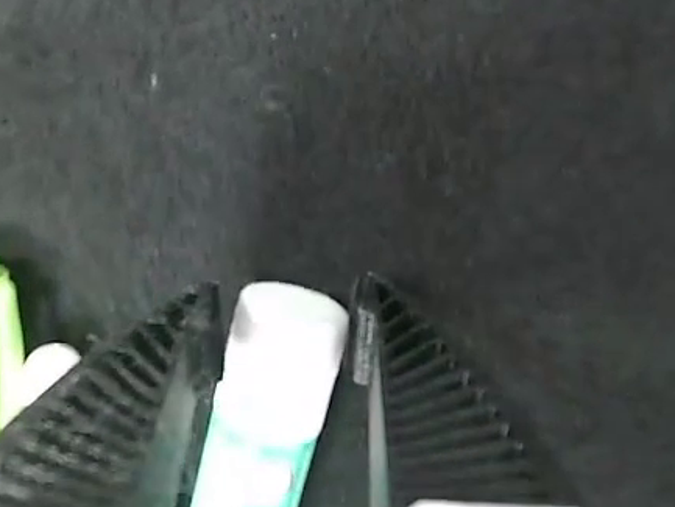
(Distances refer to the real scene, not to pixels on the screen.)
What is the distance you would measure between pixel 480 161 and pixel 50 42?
0.081 meters

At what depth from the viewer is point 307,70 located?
0.404 feet

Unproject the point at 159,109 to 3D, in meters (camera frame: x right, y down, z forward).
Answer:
(-0.033, -0.026, 0.126)

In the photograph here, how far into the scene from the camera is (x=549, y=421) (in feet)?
0.464

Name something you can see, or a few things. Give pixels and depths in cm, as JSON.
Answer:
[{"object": "teal pen", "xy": [265, 423], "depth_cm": 12.5}]

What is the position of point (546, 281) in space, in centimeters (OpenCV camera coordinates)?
(3.7, 0.5, 13.2)

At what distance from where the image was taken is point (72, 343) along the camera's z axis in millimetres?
141

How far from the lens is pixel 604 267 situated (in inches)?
5.16

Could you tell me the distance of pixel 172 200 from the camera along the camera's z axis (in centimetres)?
13.1

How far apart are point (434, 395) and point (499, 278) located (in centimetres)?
3.7

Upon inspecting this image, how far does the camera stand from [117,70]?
125 mm

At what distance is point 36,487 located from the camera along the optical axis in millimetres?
84

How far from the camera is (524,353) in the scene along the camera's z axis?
13.7 centimetres

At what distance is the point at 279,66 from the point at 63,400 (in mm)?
66
